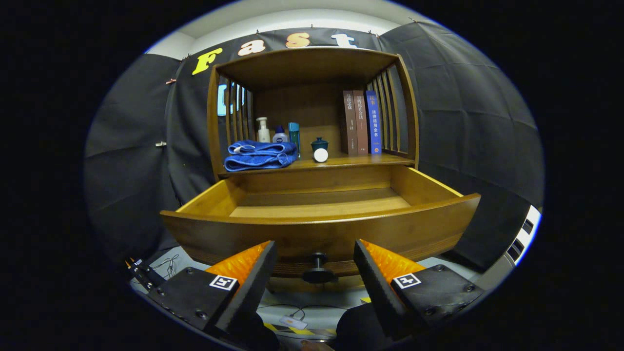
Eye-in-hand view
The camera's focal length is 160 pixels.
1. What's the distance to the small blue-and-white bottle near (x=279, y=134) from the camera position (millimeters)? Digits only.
563
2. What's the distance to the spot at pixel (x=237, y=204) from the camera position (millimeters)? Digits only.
402
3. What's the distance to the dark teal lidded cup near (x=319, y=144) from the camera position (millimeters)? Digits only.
561
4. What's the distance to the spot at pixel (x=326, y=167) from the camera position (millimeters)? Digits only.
360
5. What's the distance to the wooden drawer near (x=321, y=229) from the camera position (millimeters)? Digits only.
151
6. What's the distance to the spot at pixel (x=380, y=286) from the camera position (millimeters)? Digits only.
69
